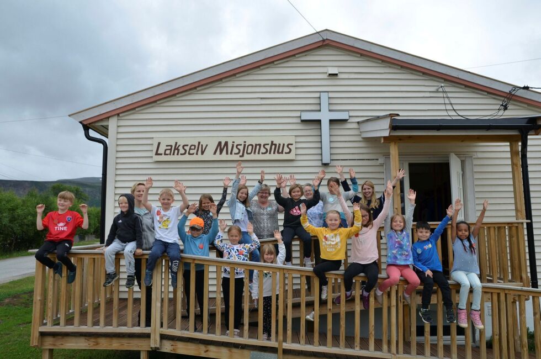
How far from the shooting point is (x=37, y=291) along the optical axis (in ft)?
15.0

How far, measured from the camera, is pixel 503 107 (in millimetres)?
7070

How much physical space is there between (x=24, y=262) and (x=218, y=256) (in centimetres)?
1888

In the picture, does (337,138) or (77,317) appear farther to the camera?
(337,138)

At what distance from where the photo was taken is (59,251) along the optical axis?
4.44 meters

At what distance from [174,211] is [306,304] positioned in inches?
89.1

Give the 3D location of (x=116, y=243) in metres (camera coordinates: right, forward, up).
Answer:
(-1.86, 4.47, -0.77)

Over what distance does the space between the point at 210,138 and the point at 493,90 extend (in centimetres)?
544

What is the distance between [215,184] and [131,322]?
3.03 m

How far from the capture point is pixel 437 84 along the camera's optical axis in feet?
23.5

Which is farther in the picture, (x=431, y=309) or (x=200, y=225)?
(x=431, y=309)

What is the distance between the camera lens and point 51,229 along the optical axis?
4.48 metres

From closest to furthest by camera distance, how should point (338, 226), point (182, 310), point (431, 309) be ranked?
point (338, 226) < point (182, 310) < point (431, 309)

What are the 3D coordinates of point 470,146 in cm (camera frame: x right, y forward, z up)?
(380, 707, 62)

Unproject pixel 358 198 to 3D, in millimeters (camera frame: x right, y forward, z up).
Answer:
(1280, 5406, -269)

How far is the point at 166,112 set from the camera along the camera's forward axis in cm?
704

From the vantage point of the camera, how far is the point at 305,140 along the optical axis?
696 cm

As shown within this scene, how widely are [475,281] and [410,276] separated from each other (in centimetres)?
82

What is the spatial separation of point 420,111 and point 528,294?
3888 millimetres

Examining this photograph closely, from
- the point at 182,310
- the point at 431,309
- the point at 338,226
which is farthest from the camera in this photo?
the point at 431,309

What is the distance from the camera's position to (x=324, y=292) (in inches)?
196

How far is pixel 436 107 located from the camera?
23.4 feet

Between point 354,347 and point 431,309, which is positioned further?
point 431,309
